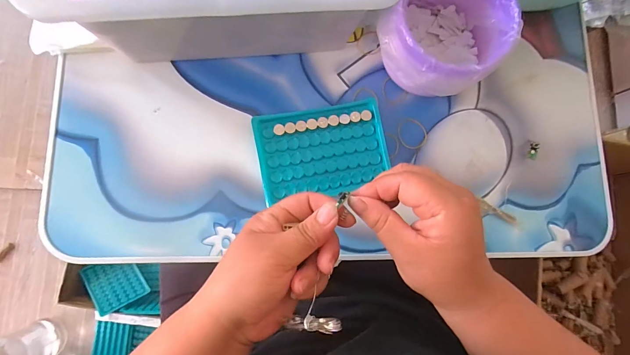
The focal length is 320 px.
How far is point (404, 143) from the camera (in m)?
0.347
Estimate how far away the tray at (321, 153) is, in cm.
33.0
